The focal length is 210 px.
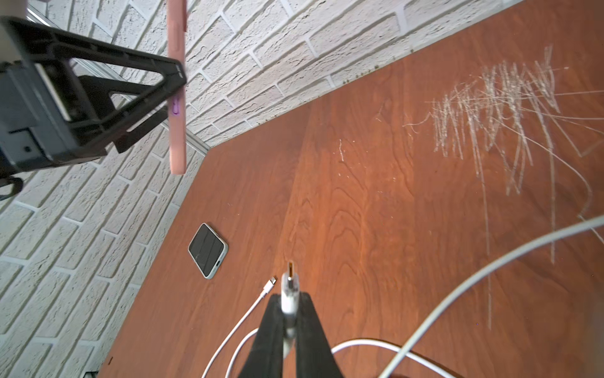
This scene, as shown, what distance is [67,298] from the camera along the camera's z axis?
22.01 inches

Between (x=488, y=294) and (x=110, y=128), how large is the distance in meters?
0.318

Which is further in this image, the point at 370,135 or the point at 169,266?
the point at 169,266

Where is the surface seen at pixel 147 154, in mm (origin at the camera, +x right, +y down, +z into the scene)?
(-505, -102, 747)

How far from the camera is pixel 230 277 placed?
0.405 metres

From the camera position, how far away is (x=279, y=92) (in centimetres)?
57.7

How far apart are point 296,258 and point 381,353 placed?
0.155m

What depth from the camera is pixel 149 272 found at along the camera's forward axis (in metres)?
0.641

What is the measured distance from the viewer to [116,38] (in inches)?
22.57

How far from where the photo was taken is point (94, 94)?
14.4 centimetres

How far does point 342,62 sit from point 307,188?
0.286 m

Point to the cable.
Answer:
(362, 342)

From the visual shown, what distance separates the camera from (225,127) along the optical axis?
74.2cm

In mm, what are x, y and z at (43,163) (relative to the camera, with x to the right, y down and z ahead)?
(-171, -14, 146)

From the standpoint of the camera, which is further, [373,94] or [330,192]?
[373,94]

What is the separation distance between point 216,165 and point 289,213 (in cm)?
43.6

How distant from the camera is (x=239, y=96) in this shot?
0.622m

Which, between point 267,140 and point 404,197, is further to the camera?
point 267,140
